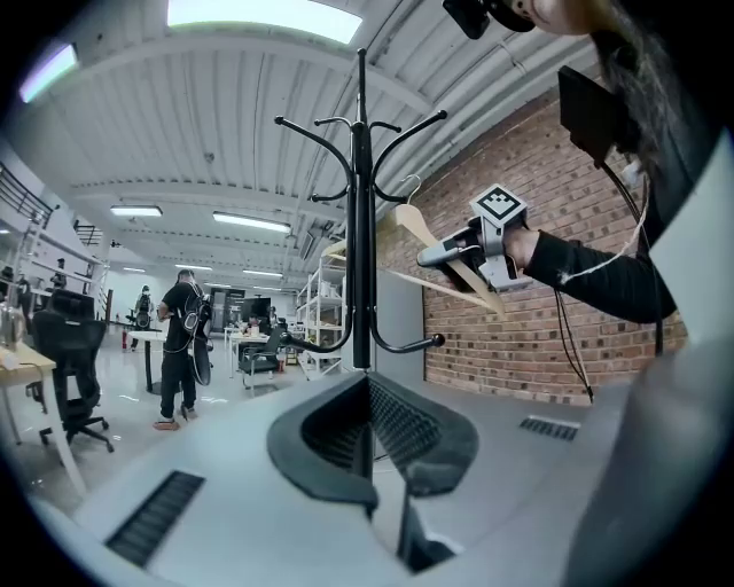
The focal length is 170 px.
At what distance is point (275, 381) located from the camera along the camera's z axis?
8.523ft

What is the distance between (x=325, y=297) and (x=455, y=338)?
1779mm

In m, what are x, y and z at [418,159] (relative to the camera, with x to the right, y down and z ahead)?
(0.475, -1.231, 1.345)

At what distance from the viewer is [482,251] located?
9.02 inches

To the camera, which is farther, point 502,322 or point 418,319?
point 418,319

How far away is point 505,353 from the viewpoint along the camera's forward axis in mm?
864

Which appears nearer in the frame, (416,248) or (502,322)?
(502,322)

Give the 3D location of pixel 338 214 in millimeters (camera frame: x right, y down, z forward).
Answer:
(-461, -1271, 2689)

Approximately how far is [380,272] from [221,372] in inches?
139.92

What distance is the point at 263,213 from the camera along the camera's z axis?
2.552m

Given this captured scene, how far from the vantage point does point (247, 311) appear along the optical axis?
11.649 feet

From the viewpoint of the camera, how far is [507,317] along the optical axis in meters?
0.884

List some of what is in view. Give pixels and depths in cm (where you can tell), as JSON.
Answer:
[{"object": "hanger", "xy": [415, 222]}, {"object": "rack", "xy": [364, 229], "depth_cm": 31.6}]

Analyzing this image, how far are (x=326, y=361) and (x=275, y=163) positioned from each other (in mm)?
3312

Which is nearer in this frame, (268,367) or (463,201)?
(463,201)

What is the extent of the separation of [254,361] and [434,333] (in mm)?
2183

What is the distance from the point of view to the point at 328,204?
261.0 cm

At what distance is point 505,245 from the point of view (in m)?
0.205
